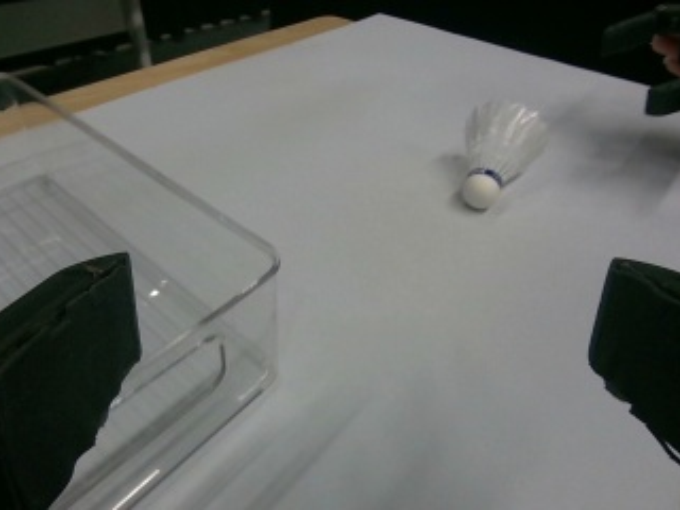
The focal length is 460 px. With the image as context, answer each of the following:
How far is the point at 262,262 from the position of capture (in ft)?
0.621

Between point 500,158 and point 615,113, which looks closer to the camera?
point 500,158

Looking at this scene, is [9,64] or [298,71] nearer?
[298,71]

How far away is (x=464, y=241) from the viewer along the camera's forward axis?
0.316 m

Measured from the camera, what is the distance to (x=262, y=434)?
0.673 ft

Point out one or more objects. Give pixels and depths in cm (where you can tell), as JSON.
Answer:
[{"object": "shuttlecock", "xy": [500, 149], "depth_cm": 34.0}, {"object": "clear tray", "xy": [222, 228]}]

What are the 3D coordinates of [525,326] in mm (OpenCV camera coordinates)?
(105, 40, 266)

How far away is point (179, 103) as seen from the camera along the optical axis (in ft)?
1.430

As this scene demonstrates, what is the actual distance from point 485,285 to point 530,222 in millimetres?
83

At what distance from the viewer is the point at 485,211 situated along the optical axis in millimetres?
345

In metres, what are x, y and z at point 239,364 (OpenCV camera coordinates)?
(-0.042, 0.045, 0.189)

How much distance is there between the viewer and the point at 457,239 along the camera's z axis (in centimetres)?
31.8

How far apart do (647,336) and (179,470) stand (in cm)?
18.0

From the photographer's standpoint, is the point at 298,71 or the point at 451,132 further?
the point at 298,71

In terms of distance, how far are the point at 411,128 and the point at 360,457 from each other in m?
0.315

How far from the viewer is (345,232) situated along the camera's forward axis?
0.313 m

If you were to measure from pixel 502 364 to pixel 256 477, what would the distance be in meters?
0.136

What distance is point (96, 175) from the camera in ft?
0.868
